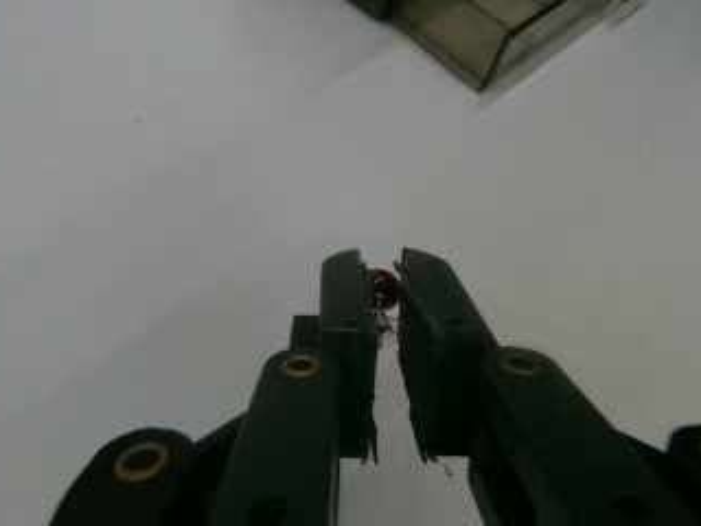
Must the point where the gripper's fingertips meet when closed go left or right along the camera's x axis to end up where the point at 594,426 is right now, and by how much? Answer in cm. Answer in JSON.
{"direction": "right", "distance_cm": 2.2}

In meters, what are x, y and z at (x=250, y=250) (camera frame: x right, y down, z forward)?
(-0.035, -0.004, 0.167)

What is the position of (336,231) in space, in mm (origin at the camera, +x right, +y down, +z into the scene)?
(-5, -12, 175)

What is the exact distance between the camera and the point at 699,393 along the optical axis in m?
0.159

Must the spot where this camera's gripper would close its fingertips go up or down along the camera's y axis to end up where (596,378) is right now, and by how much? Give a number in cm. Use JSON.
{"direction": "down", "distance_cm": 3.0}

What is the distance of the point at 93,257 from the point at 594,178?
19.6 centimetres

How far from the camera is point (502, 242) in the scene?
18.0 cm

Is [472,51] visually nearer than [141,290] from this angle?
No

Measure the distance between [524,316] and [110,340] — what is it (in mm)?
137

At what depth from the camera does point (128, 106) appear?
194mm

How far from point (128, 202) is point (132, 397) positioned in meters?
0.072

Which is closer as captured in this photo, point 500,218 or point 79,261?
point 79,261

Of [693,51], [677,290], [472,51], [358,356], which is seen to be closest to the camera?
[358,356]

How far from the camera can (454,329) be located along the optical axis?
0.218 feet

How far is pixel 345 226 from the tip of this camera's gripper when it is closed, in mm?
66

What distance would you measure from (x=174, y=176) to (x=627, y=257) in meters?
0.174

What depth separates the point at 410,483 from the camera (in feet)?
0.448

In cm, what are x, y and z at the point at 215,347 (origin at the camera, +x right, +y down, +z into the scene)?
(-4.3, 2.7, 15.0)

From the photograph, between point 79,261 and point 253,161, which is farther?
point 253,161

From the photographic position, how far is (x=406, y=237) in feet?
0.580

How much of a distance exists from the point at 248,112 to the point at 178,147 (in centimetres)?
3.3

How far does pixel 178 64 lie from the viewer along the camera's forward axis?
0.208 metres

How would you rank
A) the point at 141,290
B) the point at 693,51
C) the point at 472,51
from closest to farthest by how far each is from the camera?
the point at 141,290, the point at 472,51, the point at 693,51

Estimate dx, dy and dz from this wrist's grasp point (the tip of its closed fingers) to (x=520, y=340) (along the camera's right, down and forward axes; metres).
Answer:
(0.052, 0.018, 0.048)

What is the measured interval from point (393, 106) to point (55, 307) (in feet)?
0.502

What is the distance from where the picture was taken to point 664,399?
156 millimetres

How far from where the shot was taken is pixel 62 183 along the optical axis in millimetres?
173
